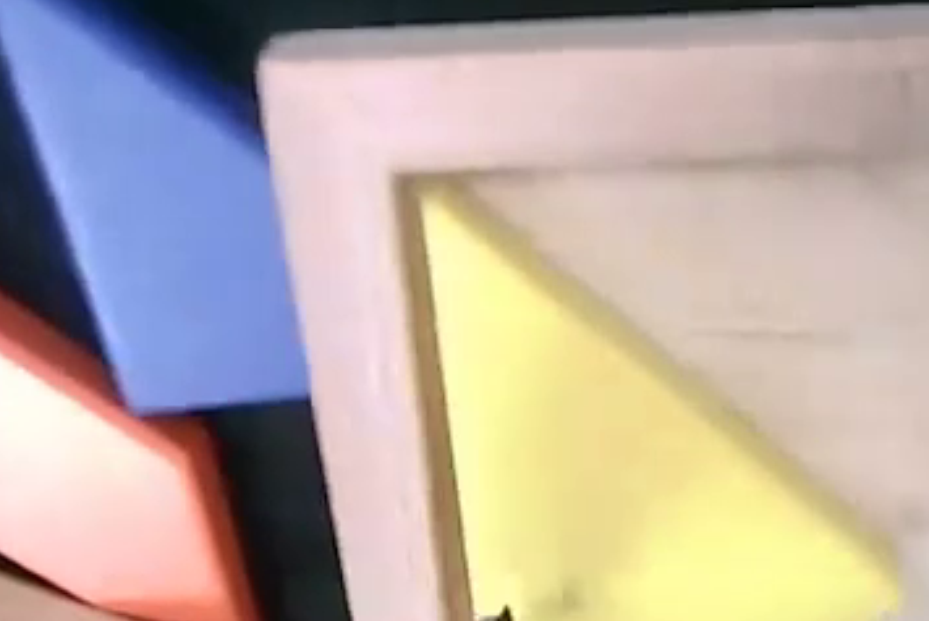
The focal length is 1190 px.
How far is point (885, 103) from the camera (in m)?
0.107
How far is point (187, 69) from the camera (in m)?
0.111
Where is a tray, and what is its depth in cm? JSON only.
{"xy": [331, 386], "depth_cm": 12.1}
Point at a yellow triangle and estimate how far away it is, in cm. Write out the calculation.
Pixel: (629, 572)
Opposite edges: (460, 539), (809, 482)
Size in the image = √((809 - 460)² + (539 - 482)²) = 354 px
Physical size ≈ 3.9 cm
Depth = focal length × physical size / size in the image = 1190 × 3.9 / 354 = 13.1 cm
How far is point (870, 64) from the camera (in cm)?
10.5
